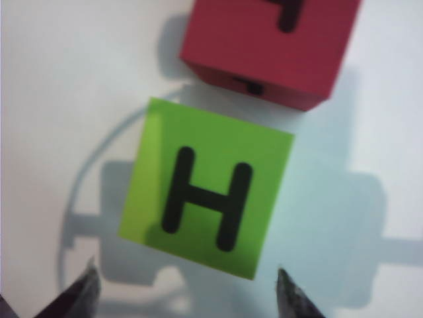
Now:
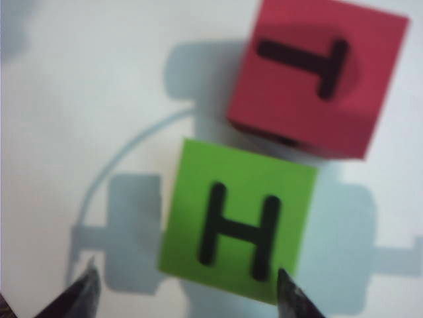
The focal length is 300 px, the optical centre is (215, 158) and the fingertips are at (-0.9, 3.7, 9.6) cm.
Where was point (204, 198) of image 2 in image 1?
[171, 164]
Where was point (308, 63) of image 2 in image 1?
out of view
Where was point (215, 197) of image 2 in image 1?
[182, 163]
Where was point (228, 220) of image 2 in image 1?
[195, 188]
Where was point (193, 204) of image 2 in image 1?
[160, 170]
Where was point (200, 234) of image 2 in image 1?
[166, 201]
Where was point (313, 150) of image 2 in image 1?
[282, 97]
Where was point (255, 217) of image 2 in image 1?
[224, 185]
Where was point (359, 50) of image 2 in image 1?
out of view
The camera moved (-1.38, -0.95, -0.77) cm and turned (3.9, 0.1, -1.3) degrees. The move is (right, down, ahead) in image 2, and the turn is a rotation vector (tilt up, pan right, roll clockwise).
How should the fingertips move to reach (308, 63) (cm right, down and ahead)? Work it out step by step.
In image 1: out of view, so can't triangulate
Estimated depth ≈ 10.7 cm
Right of the camera = (x - centre x) · depth / focal length = (308 - 215) · 10.7 / 300 = 3.3 cm
Down from the camera = (y - centre y) · depth / focal length = (63 - 158) · 10.7 / 300 = -3.4 cm
Offset = (right, down, depth) - fingertips = (3.3, -3.4, 10.7) - (-0.9, 3.7, 9.6) = (4.2, -7.1, 1.1) cm
Between the fingers? no
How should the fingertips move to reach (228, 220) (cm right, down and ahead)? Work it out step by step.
In image 1: (195, 188)
Lens distortion: small
With the camera's turn undone = (195, 188) rotated by (-3.9, -0.1, 1.3) degrees = (193, 208)
Parallax in x = 193 - 228 = -35 px
Pixels from centre = 193 - 215 = -22 px
Depth = (focal length · move right - pixels from centre · move ahead) / parallax = (300 · (-1.38) - (-22) · (-0.77)) / (-35) = (-414 - 16.94) / (-35) = -430.94 / (-35) = 12.3 cm
Right of the camera = (x - centre x) · depth / focal length = (228 - 215) · 12.3 / 300 = 0.5 cm
Down from the camera = (y - centre y) · depth / focal length = (220 - 158) · 12.3 / 300 = 2.5 cm
Offset = (right, down, depth) - fingertips = (0.5, 2.5, 12.3) - (-0.9, 3.7, 9.6) = (1.4, -1.2, 2.7) cm
Between the fingers? no
